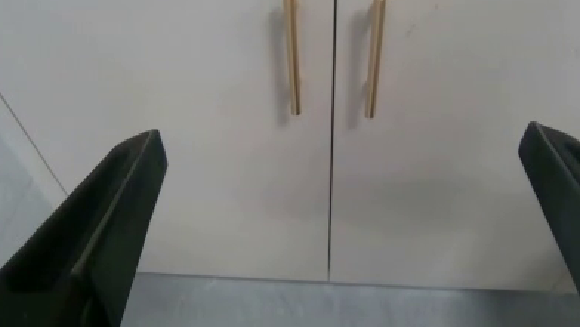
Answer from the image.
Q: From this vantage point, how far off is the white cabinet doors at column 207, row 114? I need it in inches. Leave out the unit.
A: 21.9
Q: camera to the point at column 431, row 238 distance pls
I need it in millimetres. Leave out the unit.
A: 739
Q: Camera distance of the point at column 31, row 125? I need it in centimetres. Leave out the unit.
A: 59.0
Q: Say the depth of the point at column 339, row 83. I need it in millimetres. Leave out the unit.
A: 506
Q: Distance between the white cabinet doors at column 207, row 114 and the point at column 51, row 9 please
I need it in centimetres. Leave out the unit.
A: 18.4
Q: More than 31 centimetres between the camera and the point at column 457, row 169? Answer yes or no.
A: Yes.
